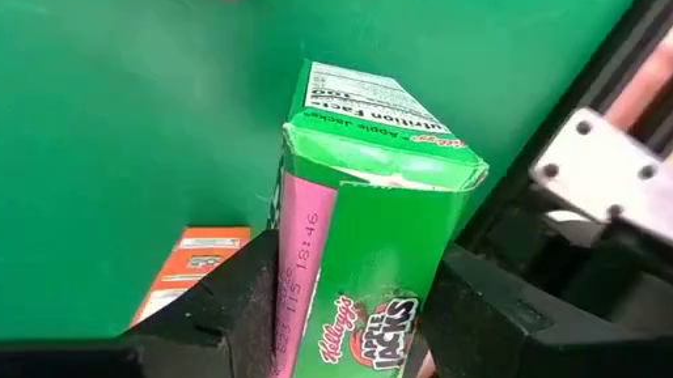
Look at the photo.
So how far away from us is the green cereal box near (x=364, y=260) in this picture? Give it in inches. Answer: 3.2 in
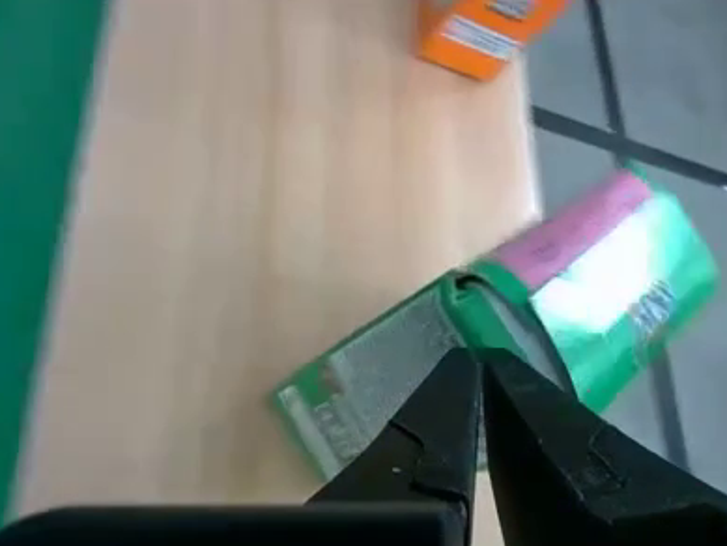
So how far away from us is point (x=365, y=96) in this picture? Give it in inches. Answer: 10.7 in
